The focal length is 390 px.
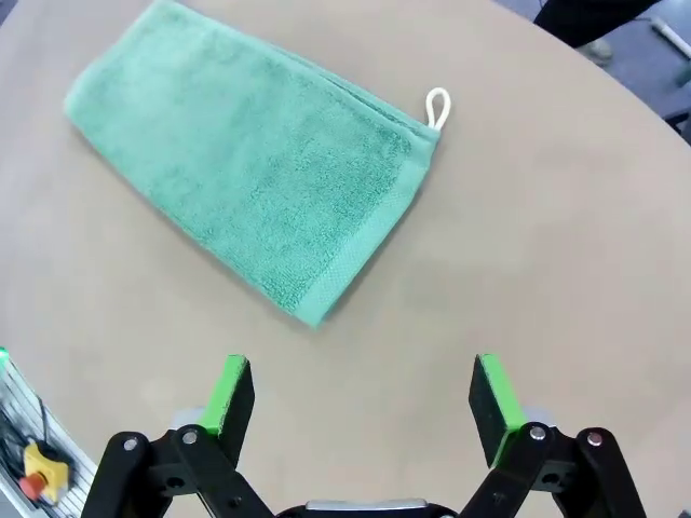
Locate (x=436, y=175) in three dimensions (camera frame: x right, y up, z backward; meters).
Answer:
(0.067, 0.070, -0.282)

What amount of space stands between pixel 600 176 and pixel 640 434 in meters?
0.228

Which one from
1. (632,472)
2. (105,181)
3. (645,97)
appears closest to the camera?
(632,472)

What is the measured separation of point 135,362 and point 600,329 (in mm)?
399

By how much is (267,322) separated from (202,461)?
0.691 feet

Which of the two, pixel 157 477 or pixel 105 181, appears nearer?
pixel 157 477

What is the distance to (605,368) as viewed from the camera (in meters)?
0.260

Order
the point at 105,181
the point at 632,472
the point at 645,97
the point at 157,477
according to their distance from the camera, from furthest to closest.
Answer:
the point at 645,97, the point at 105,181, the point at 632,472, the point at 157,477

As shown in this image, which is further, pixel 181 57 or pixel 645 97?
pixel 645 97

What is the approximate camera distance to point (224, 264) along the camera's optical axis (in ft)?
0.993

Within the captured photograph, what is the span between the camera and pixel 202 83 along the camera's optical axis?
1.015ft

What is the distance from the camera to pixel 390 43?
0.288 m

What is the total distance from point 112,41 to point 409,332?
1.432 ft

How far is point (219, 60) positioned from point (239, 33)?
0.105ft

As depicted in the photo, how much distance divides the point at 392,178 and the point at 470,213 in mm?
63

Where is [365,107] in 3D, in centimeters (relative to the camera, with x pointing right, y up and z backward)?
(1.4, 12.6, -28.8)

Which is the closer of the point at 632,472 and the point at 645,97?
the point at 632,472

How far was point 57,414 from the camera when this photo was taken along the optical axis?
330mm

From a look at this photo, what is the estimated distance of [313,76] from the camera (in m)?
0.295

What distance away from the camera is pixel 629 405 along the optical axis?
0.838ft

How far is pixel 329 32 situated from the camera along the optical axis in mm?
295

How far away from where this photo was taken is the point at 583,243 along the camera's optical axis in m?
0.265

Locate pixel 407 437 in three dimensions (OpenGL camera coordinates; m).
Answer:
(0.047, -0.131, -0.281)
